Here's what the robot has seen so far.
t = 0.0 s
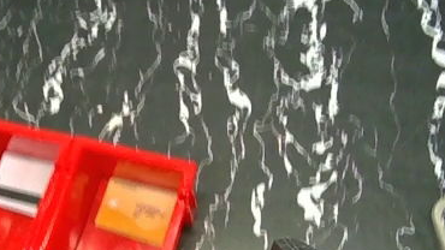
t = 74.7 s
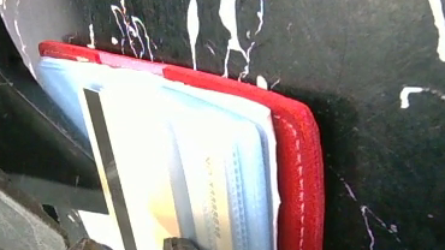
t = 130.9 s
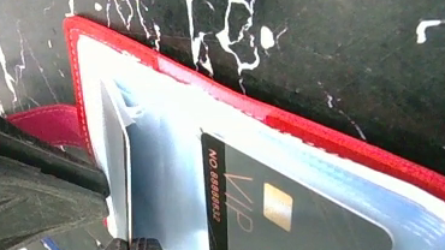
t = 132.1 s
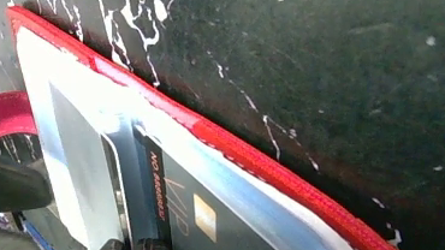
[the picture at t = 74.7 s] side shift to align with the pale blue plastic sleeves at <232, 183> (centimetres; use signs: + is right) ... 2.6
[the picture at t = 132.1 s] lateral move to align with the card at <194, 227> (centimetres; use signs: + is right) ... 1.8
